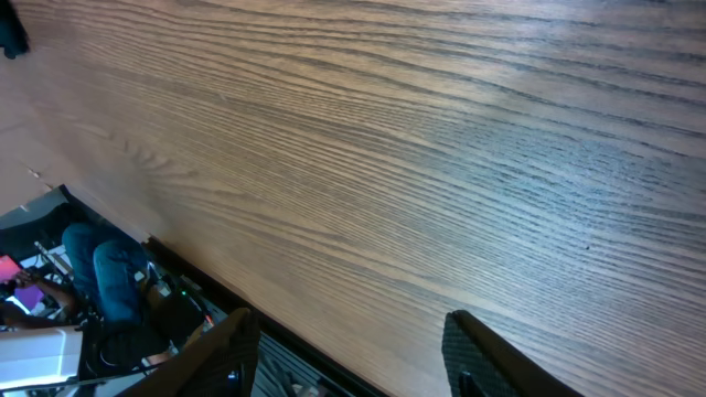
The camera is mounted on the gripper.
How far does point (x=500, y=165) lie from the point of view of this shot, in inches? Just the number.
6.3
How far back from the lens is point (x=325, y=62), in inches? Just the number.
7.3
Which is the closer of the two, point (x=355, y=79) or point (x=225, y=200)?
point (x=355, y=79)
